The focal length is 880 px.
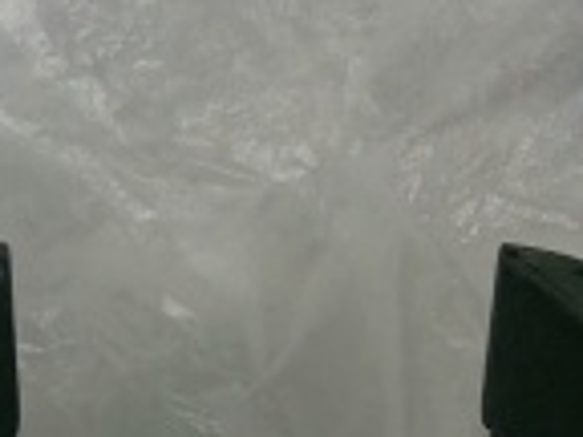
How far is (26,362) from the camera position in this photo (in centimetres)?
15.1

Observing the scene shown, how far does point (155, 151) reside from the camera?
0.562 feet

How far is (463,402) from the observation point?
157 millimetres

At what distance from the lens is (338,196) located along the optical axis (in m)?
0.17

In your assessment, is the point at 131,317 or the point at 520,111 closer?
the point at 131,317

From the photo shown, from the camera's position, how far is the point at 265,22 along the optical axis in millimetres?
188

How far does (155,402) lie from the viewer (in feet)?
0.49

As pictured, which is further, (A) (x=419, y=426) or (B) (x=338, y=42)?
(B) (x=338, y=42)

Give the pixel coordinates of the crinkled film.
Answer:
(257, 370)

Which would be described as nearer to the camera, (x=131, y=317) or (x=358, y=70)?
(x=131, y=317)

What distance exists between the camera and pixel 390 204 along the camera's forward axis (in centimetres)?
17.2

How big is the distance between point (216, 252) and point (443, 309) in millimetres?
43

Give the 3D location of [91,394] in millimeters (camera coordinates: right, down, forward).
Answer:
(-35, 31, 150)

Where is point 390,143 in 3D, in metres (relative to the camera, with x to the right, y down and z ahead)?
(0.019, -0.015, 0.178)

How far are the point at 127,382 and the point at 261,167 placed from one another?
49 mm

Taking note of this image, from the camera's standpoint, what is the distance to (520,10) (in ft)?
0.64

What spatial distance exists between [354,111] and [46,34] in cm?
6.6
